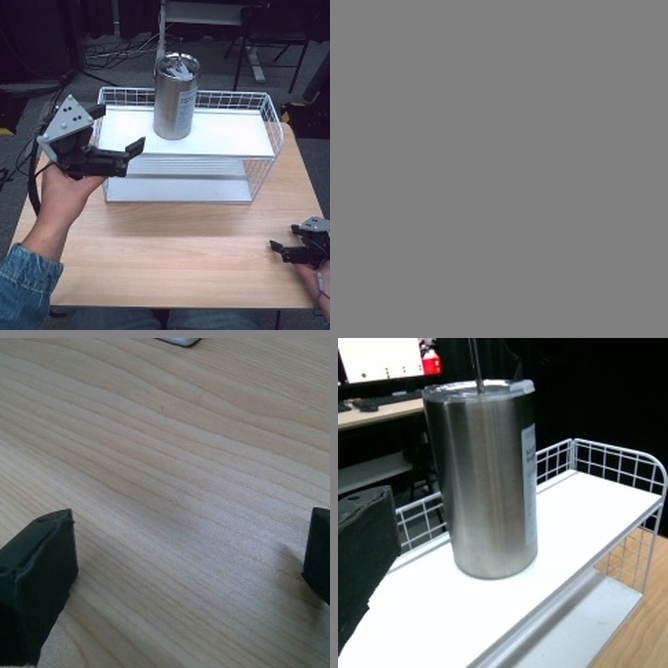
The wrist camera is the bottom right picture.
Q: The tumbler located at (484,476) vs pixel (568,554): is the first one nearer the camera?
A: yes
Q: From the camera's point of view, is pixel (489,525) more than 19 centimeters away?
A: yes
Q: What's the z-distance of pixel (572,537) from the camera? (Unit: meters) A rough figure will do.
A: 0.32 meters
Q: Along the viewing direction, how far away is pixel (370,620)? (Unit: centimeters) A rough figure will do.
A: 25 centimeters
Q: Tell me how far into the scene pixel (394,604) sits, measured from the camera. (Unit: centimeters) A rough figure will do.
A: 26 centimeters
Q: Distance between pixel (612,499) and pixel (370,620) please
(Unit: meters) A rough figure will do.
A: 0.30 meters
